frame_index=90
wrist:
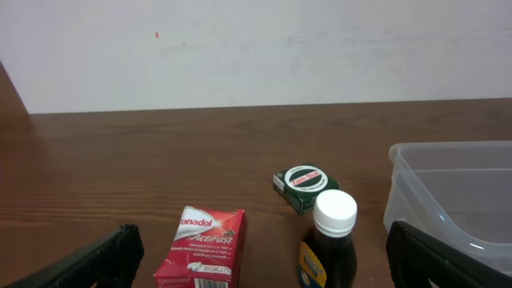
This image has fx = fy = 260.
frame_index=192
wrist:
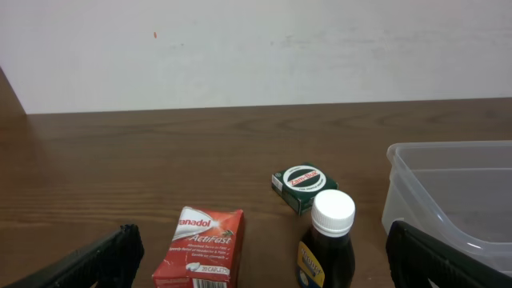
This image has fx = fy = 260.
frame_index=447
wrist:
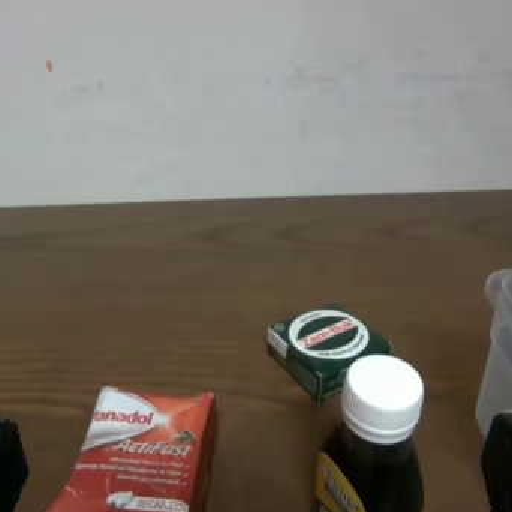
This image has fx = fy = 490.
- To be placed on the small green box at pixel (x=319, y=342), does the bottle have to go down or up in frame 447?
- Up
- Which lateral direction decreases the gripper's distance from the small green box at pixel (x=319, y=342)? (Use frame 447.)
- Right
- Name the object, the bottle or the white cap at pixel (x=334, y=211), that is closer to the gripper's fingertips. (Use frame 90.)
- The white cap
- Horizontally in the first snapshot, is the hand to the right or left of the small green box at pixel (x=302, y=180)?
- Left
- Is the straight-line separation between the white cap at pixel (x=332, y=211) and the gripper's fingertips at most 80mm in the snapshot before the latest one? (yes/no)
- No
